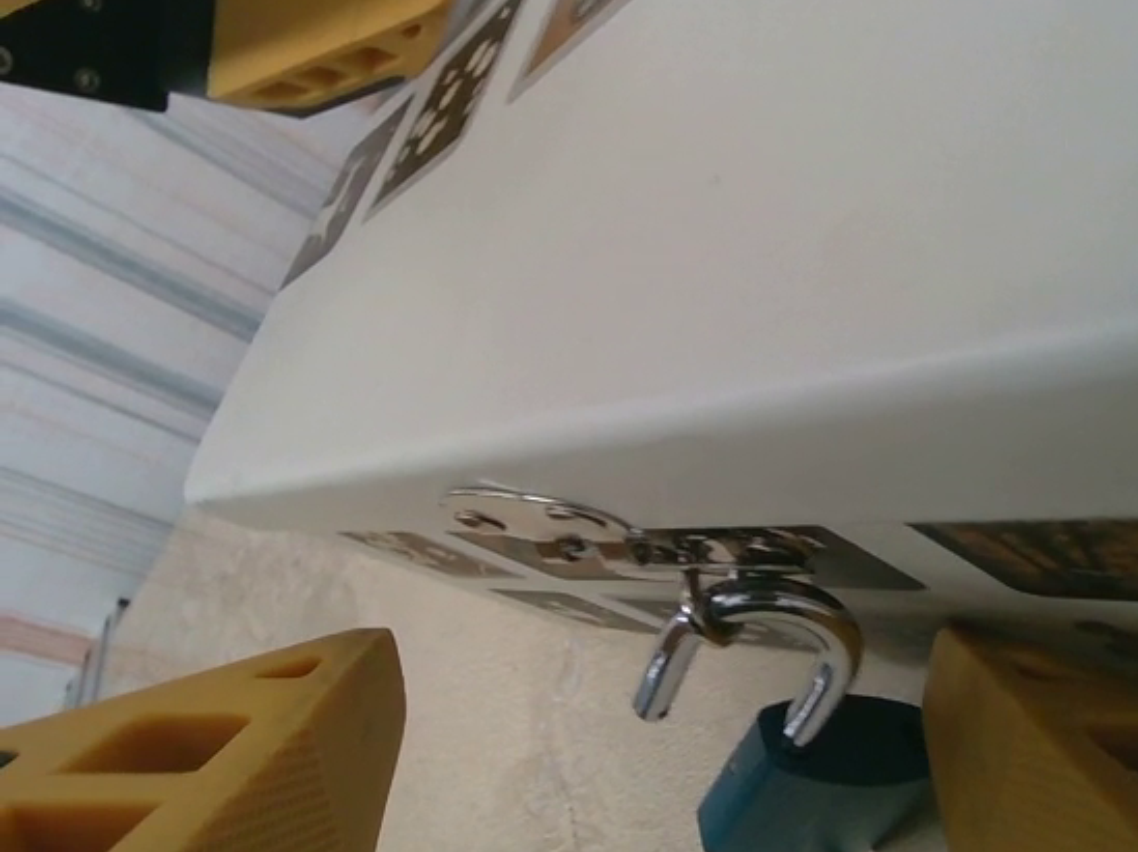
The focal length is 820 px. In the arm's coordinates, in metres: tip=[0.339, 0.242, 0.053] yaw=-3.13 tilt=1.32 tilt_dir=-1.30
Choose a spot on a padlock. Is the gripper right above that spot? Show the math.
Padlock: pixel (799, 807)
Going straight down, the gripper lands at: (664, 666)
Error right in the picture ≈ 0.000 m
Error up in the picture ≈ -0.010 m
Picture right, in the arm's axes = (cos(yaw), sin(yaw)) = (cos(-3.13), sin(-3.13)) = (-1.000, -0.012)
Picture up, in the arm's axes = (-sin(yaw), cos(yaw)) = (0.012, -1.000)
Move = error right · picture right + error up · picture up = 0.000 · (-1.000, -0.012) + (-0.010) · (0.012, -1.000) = (0.000, 0.010) m
Goal = tip + move = (0.339, 0.242) + (0.000, 0.010) = (0.339, 0.252) m
Distance to move = √(0.000² + 0.010²) = 0.010 m
Lined up (within 0.02 m)? 0.010 < 0.02, so yes
